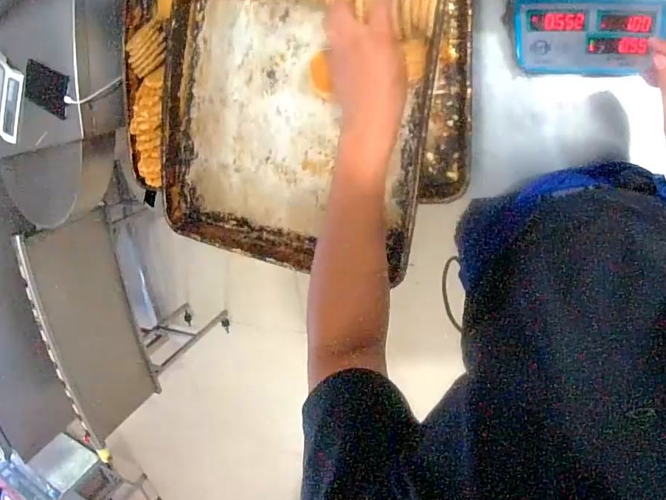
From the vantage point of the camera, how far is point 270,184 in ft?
2.19

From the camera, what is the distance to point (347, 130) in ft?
1.50

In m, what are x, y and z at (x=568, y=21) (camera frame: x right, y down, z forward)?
(0.276, -0.275, 0.446)

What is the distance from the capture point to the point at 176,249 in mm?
2072

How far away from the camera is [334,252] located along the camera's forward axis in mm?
471

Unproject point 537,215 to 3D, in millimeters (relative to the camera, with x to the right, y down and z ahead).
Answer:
(218, -34, 451)

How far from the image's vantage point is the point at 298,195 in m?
0.66

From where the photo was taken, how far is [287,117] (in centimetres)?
61.9

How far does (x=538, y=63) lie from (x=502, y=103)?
9.2 cm

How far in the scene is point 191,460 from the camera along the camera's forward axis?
8.759 feet

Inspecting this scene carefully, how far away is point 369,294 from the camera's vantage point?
46.7 centimetres

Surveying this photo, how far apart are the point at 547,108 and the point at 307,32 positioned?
350mm

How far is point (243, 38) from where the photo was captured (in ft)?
1.99

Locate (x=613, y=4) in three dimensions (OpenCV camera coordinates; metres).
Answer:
(0.321, -0.287, 0.404)

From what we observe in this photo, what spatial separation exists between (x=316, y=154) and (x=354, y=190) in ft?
0.61
